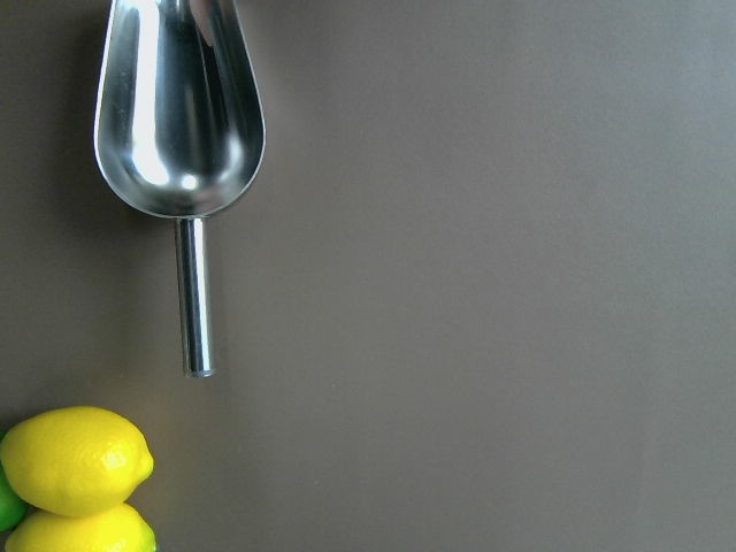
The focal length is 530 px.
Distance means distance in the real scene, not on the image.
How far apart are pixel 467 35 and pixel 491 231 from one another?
132 millimetres

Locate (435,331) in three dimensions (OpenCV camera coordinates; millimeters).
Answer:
(47, 42, 384)

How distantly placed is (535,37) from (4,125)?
35.0 centimetres

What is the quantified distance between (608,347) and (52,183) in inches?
15.94

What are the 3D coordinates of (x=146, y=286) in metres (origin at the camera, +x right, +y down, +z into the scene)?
(-0.151, 0.009, 0.361)

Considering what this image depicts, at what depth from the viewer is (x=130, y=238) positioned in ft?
1.165

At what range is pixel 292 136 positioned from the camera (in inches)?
13.89

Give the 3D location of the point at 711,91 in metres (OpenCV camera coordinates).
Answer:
(0.239, -0.128, 0.371)

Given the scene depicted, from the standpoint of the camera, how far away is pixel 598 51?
360 mm

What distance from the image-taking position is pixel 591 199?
37.7 centimetres

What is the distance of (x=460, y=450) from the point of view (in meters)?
0.401

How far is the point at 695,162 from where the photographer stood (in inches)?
14.91

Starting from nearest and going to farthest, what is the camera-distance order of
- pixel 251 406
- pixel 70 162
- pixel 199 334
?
pixel 199 334
pixel 70 162
pixel 251 406

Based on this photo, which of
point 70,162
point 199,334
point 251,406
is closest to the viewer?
point 199,334

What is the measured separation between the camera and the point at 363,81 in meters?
0.351

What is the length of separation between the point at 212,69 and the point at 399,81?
120mm

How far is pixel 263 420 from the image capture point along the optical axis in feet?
1.260

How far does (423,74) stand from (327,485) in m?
0.302

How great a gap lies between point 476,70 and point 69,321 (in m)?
0.323

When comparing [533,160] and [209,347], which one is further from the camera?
[533,160]

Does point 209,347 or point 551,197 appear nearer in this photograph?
point 209,347

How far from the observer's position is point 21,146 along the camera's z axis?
0.340 m
